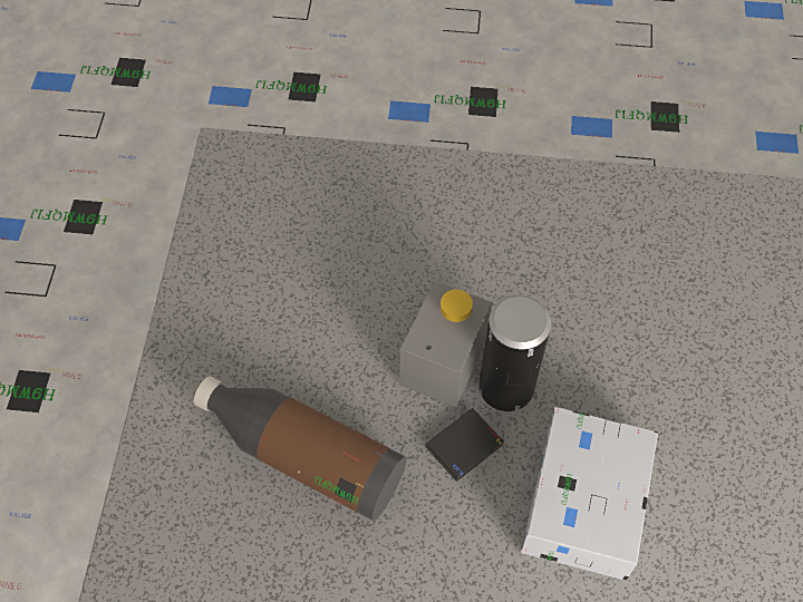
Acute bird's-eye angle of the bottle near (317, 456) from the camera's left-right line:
29°
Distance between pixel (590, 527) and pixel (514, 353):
6 inches
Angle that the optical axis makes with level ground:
59°
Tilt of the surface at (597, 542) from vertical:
90°
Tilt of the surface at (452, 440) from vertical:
90°
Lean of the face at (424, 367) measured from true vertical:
0°
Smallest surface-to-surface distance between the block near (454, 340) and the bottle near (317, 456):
3 inches
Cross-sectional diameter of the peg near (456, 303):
1 inch
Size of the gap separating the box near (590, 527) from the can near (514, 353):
1 inch
